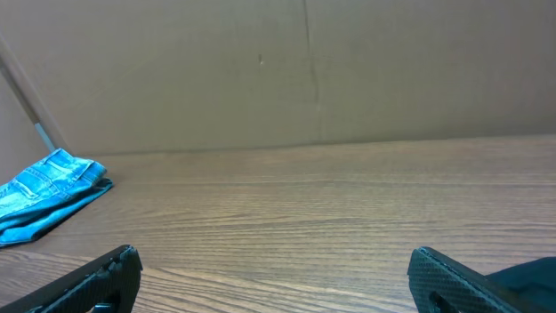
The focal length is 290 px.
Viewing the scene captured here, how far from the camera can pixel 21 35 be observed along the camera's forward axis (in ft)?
2.365

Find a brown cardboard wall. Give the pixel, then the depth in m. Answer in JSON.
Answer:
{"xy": [303, 68], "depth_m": 0.565}

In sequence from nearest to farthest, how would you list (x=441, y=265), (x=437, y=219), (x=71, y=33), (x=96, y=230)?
(x=441, y=265) → (x=437, y=219) → (x=96, y=230) → (x=71, y=33)

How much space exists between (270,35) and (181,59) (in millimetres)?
210

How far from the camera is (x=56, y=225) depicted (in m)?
0.531

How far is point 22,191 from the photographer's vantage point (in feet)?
1.994

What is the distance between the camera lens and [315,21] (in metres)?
0.514

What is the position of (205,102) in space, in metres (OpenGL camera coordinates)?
(-0.169, 0.124, -0.665)

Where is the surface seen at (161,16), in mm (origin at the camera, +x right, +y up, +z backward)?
(-238, 287, -583)

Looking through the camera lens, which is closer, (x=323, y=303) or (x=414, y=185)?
(x=323, y=303)

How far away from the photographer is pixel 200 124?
2.298ft

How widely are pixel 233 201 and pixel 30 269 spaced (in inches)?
12.46

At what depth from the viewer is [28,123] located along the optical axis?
2.930 feet

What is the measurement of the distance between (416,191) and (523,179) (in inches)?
5.66

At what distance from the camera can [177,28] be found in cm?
58.8

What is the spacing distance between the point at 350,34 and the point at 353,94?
0.113 meters

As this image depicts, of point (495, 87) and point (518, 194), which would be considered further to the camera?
point (495, 87)

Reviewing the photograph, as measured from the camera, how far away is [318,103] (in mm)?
597
